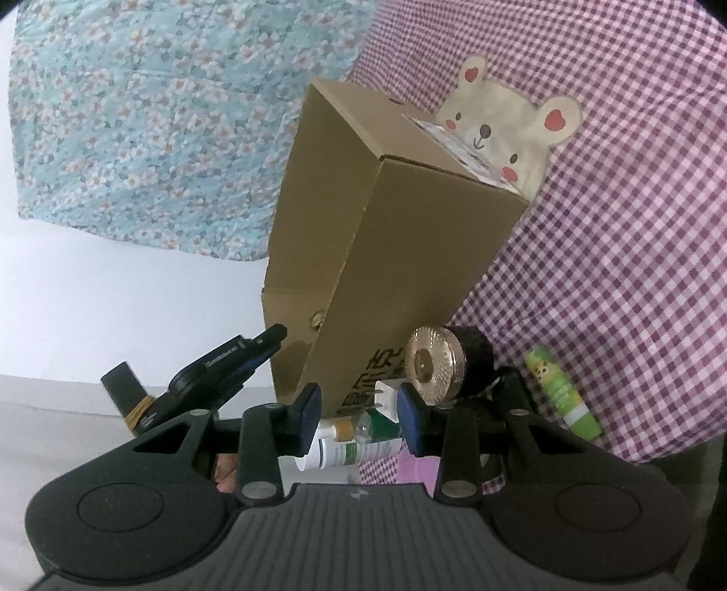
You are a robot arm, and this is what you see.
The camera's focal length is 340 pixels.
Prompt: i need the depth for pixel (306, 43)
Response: around 73.0 centimeters

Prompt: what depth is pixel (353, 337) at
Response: around 24.8 centimeters

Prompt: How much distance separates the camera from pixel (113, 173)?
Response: around 82.6 centimeters

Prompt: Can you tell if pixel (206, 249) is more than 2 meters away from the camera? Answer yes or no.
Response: no

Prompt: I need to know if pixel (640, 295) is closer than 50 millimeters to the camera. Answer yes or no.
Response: no

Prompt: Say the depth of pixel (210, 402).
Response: around 26.1 centimeters

